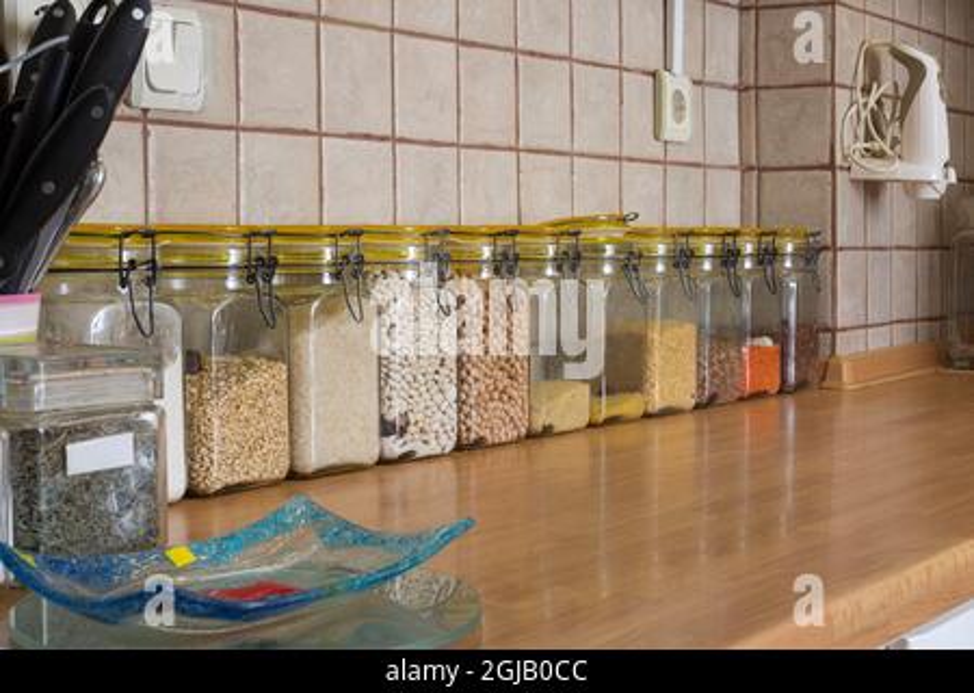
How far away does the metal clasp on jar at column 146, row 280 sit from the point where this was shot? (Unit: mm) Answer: Roughly 1589mm.
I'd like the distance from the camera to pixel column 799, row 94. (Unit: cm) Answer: Roughly 237.4cm.
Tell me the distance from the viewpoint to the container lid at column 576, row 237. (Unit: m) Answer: Roughly 1.932m.
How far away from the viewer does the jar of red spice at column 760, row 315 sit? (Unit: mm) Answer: Roughly 2190mm.
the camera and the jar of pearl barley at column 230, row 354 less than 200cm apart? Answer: Yes.
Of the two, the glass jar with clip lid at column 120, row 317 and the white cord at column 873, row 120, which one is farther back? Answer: The white cord.
